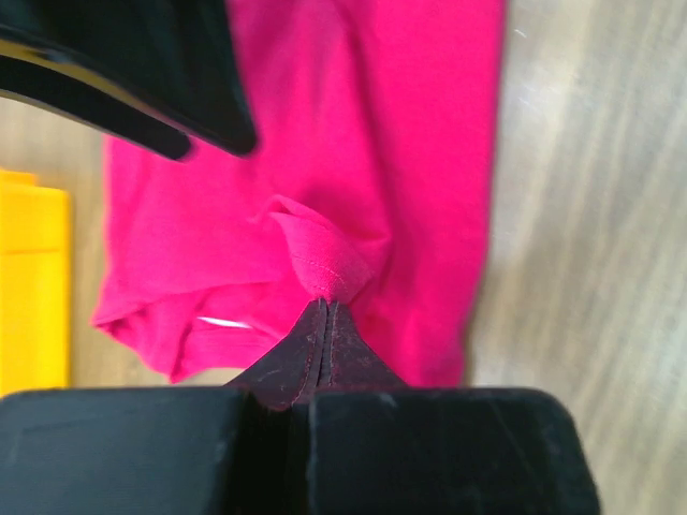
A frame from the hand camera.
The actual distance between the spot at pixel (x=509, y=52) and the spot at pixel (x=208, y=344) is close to 24 cm.
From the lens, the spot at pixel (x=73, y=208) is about 35 cm away.
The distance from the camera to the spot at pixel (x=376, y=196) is 20 cm.
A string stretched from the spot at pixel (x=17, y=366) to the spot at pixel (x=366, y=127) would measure 34 cm.
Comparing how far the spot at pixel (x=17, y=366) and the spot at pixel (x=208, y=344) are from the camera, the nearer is the spot at pixel (x=208, y=344).
